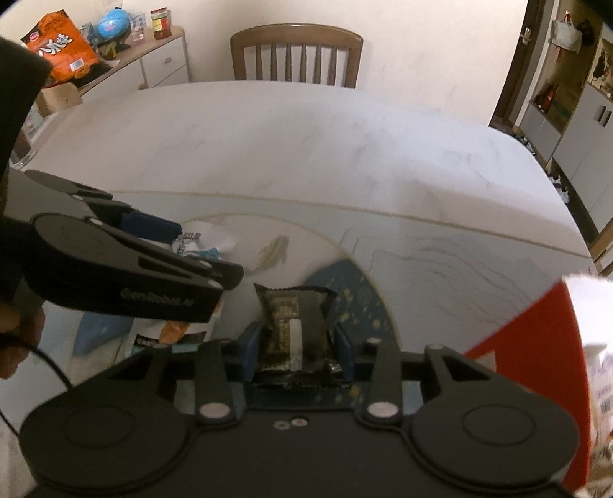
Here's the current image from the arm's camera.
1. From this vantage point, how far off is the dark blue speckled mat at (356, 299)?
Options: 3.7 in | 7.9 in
7.9 in
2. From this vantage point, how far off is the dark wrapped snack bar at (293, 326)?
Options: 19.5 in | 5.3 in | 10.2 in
5.3 in
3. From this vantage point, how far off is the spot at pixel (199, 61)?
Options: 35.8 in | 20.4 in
35.8 in
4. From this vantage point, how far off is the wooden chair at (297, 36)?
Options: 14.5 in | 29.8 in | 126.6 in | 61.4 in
29.8 in
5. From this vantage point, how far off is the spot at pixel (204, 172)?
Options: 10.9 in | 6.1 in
10.9 in
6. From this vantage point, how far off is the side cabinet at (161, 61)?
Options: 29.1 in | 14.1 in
29.1 in
